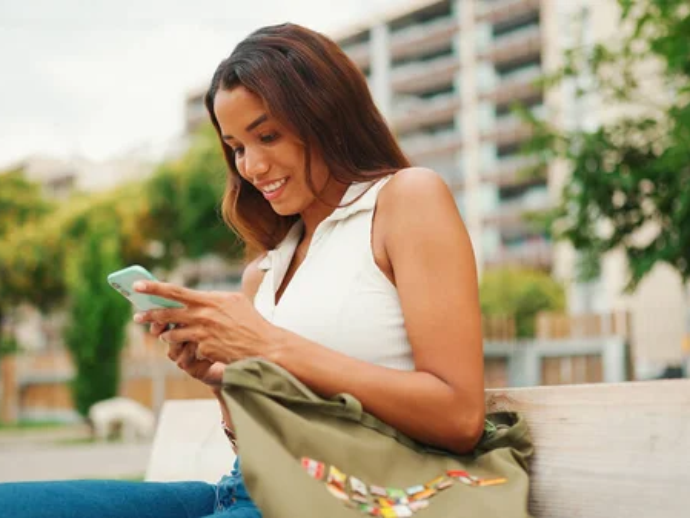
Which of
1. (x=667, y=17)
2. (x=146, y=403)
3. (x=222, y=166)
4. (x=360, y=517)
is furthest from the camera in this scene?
(x=146, y=403)

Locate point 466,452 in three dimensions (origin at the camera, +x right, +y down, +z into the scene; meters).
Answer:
(0.21, 0.33, 1.58)

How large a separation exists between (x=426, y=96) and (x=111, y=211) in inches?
943

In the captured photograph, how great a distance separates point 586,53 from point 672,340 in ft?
46.5

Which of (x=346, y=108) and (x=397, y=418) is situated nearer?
(x=397, y=418)

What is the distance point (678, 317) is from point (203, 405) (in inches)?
958

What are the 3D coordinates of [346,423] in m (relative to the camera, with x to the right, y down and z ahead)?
(0.00, 0.26, 1.44)

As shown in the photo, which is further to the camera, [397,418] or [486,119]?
[486,119]

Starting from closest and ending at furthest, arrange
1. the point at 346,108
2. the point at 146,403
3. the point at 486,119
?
the point at 346,108
the point at 146,403
the point at 486,119

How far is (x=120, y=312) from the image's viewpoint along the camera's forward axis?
21924mm

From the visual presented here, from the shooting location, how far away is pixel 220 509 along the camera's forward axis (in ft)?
5.57

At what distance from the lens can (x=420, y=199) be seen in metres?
1.68

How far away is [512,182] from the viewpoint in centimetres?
4583

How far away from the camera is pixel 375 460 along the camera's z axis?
1408 mm

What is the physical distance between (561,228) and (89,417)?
44.7 ft

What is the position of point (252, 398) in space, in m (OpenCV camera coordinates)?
(-0.14, 0.21, 1.36)

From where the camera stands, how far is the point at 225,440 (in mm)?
2460

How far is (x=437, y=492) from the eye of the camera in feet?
4.63

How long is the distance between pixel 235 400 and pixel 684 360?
19746 millimetres

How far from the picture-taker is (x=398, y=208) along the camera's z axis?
1703mm

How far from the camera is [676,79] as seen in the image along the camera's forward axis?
10854 millimetres

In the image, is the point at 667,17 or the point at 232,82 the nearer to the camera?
the point at 232,82

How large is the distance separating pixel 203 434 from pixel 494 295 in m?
34.7
